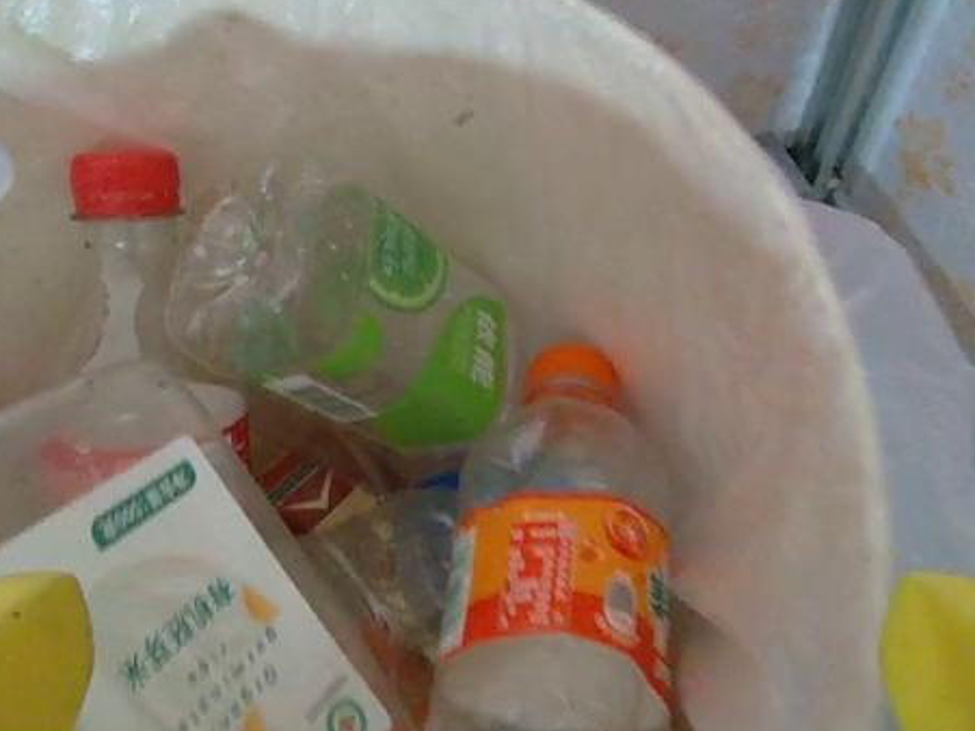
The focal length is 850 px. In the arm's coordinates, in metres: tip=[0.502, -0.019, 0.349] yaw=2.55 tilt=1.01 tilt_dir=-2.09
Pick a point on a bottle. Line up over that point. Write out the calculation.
Bottle: pixel (548, 723)
Spot straight below the gripper: (544, 708)
Gap right in the image: about 0.000 m
Gap up in the image: about -0.002 m
Image right, in the arm's axes = (cos(yaw), sin(yaw)) = (cos(2.55), sin(2.55)) = (-0.830, 0.558)
Image up, in the arm's axes = (-sin(yaw), cos(yaw)) = (-0.558, -0.830)
Move = gap right * image right + gap up * image up = 0.000 * (-0.830, 0.558) + (-0.002) * (-0.558, -0.830) = (0.001, 0.002) m
Goal = tip + move = (0.502, -0.019) + (0.001, 0.002) = (0.503, -0.017) m
Distance to move = sqrt(0.001^2 + 0.002^2) = 0.002 m
Lined up before the move (within 0.02 m)? 0.002 < 0.02, so yes
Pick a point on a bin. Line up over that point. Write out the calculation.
Bin: pixel (496, 104)
Spot straight below the gripper: (544, 708)
Gap right in the image: about -0.005 m
Gap up in the image: about 0.144 m
Image right, in the arm's axes = (cos(yaw), sin(yaw)) = (cos(2.55), sin(2.55)) = (-0.830, 0.558)
Image up, in the arm's axes = (-sin(yaw), cos(yaw)) = (-0.558, -0.830)
Move = gap right * image right + gap up * image up = -0.005 * (-0.830, 0.558) + 0.144 * (-0.558, -0.830) = (-0.076, -0.122) m
Goal = tip + move = (0.502, -0.019) + (-0.076, -0.122) = (0.426, -0.141) m
Distance to move = sqrt((-0.076)^2 + (-0.122)^2) = 0.144 m
Lined up before the move (within 0.02 m)? 0.144 >= 0.02, so no
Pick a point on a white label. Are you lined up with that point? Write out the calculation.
White label: pixel (230, 710)
Spot straight below the gripper: (544, 708)
Gap right in the image: about -0.061 m
Gap up in the image: about -0.001 m
Image right, in the arm's axes = (cos(yaw), sin(yaw)) = (cos(2.55), sin(2.55)) = (-0.830, 0.558)
Image up, in the arm's axes = (-sin(yaw), cos(yaw)) = (-0.558, -0.830)
Move = gap right * image right + gap up * image up = -0.061 * (-0.830, 0.558) + (-0.001) * (-0.558, -0.830) = (0.051, -0.033) m
Goal = tip + move = (0.502, -0.019) + (0.051, -0.033) = (0.553, -0.052) m
Distance to move = sqrt(0.051^2 + (-0.033)^2) = 0.061 m
Lined up (within 0.02 m)? 0.061 >= 0.02, so no
